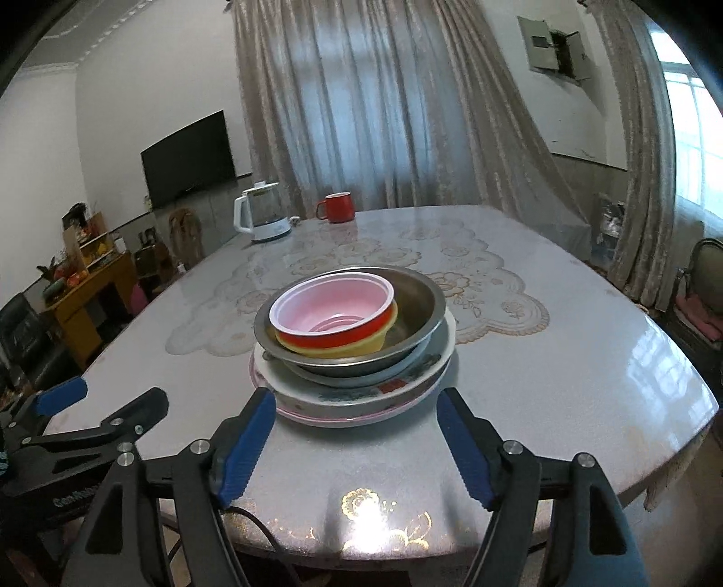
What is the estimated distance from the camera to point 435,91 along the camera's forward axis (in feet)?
4.42

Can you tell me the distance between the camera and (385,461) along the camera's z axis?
18.8 cm

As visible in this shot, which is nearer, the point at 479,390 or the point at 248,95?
the point at 479,390

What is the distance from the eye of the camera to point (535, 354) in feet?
0.83

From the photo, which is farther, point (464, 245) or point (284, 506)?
point (464, 245)

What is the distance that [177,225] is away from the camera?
2.04 meters

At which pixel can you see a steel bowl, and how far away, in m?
[416, 307], 0.267 m

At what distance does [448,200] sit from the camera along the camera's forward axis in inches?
69.01

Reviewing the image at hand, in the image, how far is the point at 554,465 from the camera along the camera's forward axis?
6.4cm

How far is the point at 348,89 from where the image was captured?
4.730 feet

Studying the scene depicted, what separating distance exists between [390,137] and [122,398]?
6.515 feet

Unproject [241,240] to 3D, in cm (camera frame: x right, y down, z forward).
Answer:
(-39.2, -25.5, 87.8)

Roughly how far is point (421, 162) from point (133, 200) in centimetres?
272.1

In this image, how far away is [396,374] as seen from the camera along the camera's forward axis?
21.5cm

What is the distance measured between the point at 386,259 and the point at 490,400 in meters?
0.36

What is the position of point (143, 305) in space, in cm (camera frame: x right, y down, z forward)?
(-214.6, -10.1, 220.6)

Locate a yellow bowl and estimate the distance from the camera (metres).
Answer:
(362, 346), 0.214 metres

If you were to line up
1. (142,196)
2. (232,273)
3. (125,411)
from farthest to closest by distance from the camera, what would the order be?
(142,196) → (232,273) → (125,411)

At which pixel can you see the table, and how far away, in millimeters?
[565, 361], 233 millimeters

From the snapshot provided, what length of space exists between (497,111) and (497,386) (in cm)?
196.1
